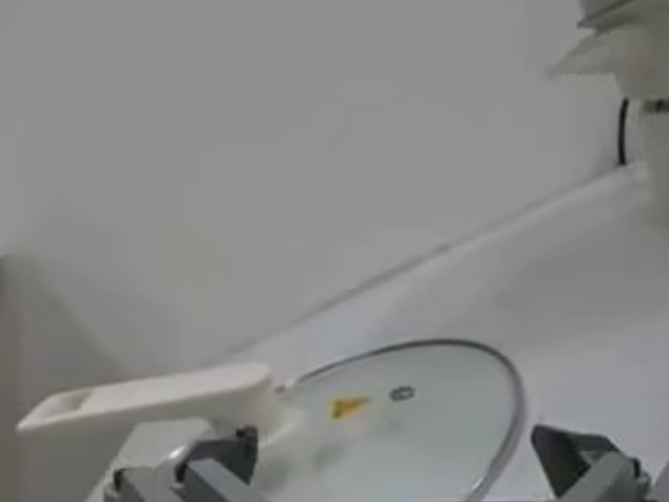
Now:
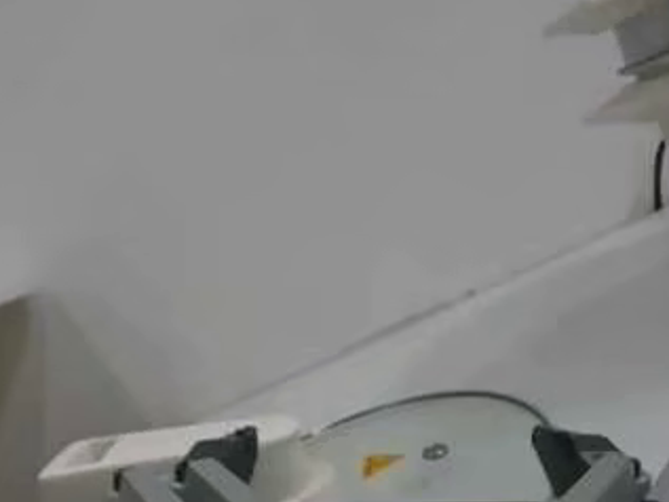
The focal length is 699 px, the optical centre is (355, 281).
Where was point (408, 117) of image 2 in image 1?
[377, 73]
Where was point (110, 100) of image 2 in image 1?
[76, 59]
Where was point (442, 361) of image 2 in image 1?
[412, 313]
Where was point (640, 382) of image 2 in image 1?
[598, 324]
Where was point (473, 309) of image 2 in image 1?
[443, 263]
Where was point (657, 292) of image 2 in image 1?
[618, 241]
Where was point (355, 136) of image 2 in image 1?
[324, 93]
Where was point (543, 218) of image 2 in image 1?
[511, 173]
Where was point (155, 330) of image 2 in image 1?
[129, 290]
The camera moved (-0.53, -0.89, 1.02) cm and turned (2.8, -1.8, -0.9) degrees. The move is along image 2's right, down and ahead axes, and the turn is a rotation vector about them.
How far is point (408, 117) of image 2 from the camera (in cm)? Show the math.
Same point in image 1: (377, 73)
Lens distortion: small
Without the rotation = (377, 73) rotated by (-2.8, 1.8, 0.9) degrees = (402, 110)
Parallax in y = 110 - 117 = -7 px, too small to triangulate
Depth by eye ≈ 69.5 cm
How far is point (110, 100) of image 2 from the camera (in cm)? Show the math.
Same point in image 1: (76, 59)
Lens distortion: small
Without the rotation = (76, 59) rotated by (-2.8, 1.8, 0.9) degrees = (108, 94)
Parallax in y = 94 - 100 = -6 px, too small to triangulate
Depth by eye ≈ 69.9 cm
